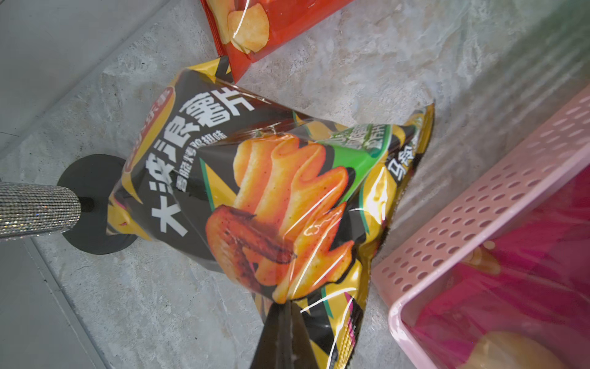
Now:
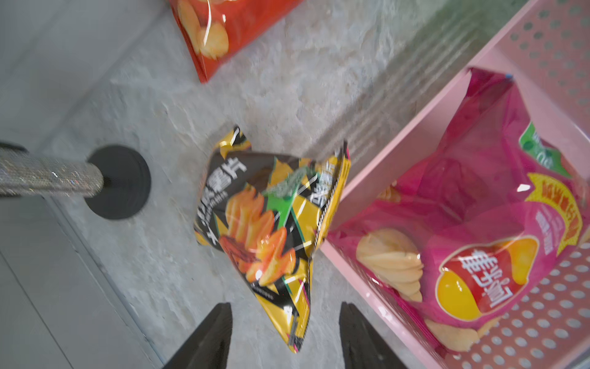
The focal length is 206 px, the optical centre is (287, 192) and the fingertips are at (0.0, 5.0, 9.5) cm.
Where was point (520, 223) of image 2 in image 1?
out of view
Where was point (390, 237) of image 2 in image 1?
[522, 352]
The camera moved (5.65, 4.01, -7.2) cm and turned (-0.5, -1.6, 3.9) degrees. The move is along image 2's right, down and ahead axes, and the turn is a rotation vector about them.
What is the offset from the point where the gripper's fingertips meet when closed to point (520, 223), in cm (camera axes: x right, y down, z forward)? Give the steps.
In image 1: out of view, so can't triangulate
Depth ≈ 15.7 cm
Right of the camera ≈ 17.8 cm
Down from the camera ≈ 2.2 cm
Offset = (right, down, depth) - fingertips = (17.8, 2.2, 15.7) - (0.0, 5.0, 9.5) = (17.8, -2.8, 6.2) cm
Between the fingers? no
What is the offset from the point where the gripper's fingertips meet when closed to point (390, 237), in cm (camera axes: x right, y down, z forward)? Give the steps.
In image 1: (522, 352)
Lens distortion: small
With the camera's turn undone = (522, 352) rotated by (0.5, 1.6, -3.9) degrees = (545, 338)
Parallax in x = 545 - 390 = 155 px
Pixels from centre = 545 - 287 = 258 px
Depth = (focal length × move right - pixels from centre × move ahead) / parallax = (206 × 5.65 - 258 × (-7.2)) / 155 = (1163.9 - (-1857.6)) / 155 = 3021.5 / 155 = 19.5 cm
Right of the camera ≈ 9.7 cm
Down from the camera ≈ 4.0 cm
Offset = (right, down, depth) - fingertips = (9.7, 4.0, 19.5) - (0.0, 5.0, 9.5) = (9.7, -1.0, 10.0) cm
Between the fingers? no
